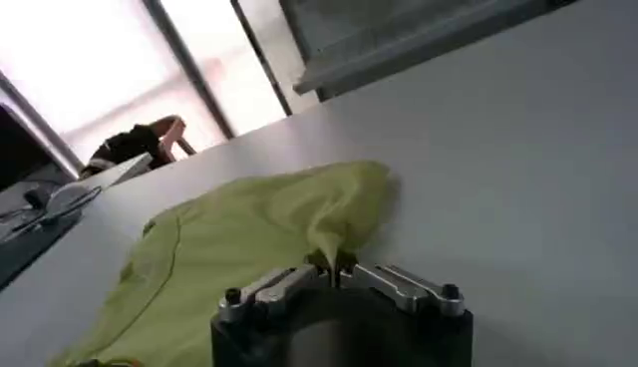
the spot at (504, 266) z distance from camera: 17.6 cm
the spot at (354, 209) depth estimate: 25.3 cm
depth of the spot at (31, 262): 55.8 cm
straight-line distance the spot at (504, 266) to the spot at (38, 125): 287.4 cm
